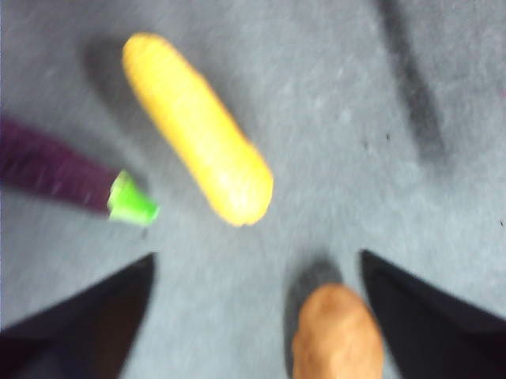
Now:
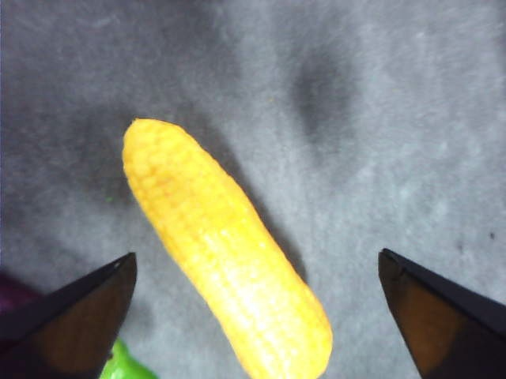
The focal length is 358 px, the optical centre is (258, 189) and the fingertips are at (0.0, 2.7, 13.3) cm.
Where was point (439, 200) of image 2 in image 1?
[344, 110]
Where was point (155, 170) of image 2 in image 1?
[145, 61]
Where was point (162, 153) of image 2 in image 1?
[149, 51]
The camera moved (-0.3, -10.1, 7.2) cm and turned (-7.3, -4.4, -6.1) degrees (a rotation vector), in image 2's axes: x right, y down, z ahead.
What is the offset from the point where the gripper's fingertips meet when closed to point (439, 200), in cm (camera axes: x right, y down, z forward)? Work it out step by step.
Same point in image 1: (344, 110)
Lens distortion: small
With the camera's turn undone = (344, 110) rotated by (7.3, 4.4, 6.1) degrees = (388, 70)
Disparity in y = 70 - 200 = -130 px
Pixels from centre = 70 - 189 = -119 px
Depth = (focal length * move down - pixels from centre * move ahead) / disparity = (358 * (-10.1) - (-119) * 7.2) / (-130) = (-3615.8 - (-856.8)) / (-130) = -2759 / (-130) = 21.2 cm
Right of the camera = (x - centre x) * depth / focal length = (439 - 258) * 21.2 / 358 = 10.7 cm
Down from the camera = (y - centre y) * depth / focal length = (200 - 189) * 21.2 / 358 = 0.7 cm
Offset = (right, down, depth) - fingertips = (10.7, 0.7, 21.2) - (0.0, 2.7, 13.3) = (10.7, -2.0, 7.9) cm
If I closed now, would that point be between the fingertips? no
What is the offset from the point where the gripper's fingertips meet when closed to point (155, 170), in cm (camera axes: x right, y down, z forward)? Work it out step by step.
Same point in image 1: (145, 61)
Lens distortion: small
With the camera's turn undone = (145, 61) rotated by (7.3, 4.4, 6.1) degrees = (186, 0)
Disparity in y = 0 - 170 = -170 px
Pixels from centre = 0 - 189 = -189 px
Depth = (focal length * move down - pixels from centre * move ahead) / disparity = (358 * (-10.1) - (-189) * 7.2) / (-170) = (-3615.8 - (-1360.8)) / (-170) = -2255 / (-170) = 13.3 cm
Right of the camera = (x - centre x) * depth / focal length = (155 - 258) * 13.3 / 358 = -3.8 cm
Down from the camera = (y - centre y) * depth / focal length = (170 - 189) * 13.3 / 358 = -0.7 cm
Offset = (right, down, depth) - fingertips = (-3.8, -0.7, 13.3) - (0.0, 2.7, 13.3) = (-3.8, -3.4, 0.0) cm
If I closed now, would that point be between the fingertips? no
